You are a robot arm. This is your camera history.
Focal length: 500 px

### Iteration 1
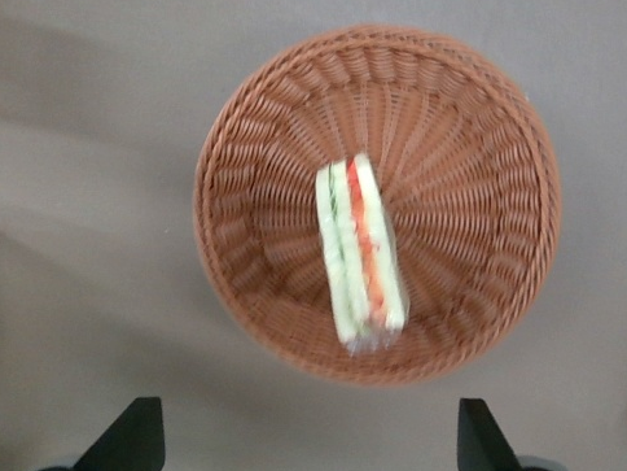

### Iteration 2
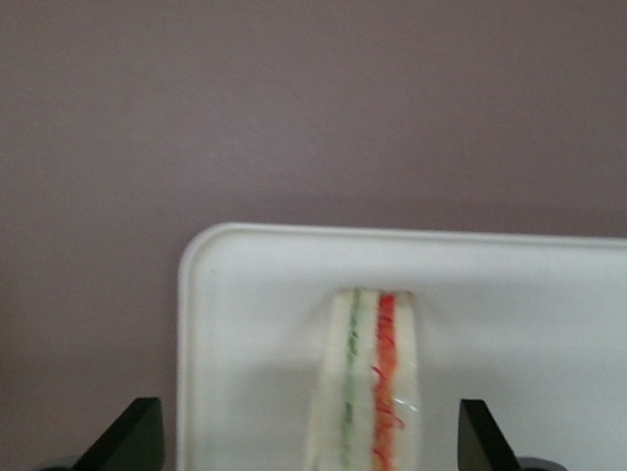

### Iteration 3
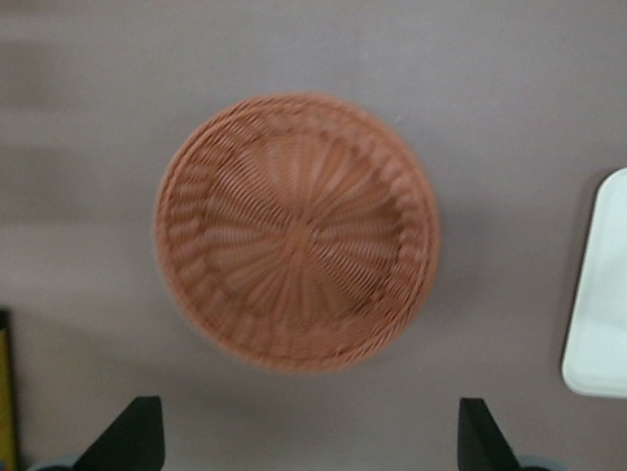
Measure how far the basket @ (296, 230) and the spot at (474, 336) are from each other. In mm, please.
241mm
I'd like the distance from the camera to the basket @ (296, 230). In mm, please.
558mm
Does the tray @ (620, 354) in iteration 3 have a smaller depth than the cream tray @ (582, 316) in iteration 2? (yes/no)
no
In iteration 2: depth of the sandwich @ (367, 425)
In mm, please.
253mm
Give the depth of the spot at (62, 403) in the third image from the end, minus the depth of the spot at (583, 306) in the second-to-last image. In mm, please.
230mm
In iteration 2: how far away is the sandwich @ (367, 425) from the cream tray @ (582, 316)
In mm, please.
165mm
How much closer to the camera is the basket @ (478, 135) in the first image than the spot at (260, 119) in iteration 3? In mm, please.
94mm
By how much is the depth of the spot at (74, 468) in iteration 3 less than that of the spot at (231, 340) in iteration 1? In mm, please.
386mm
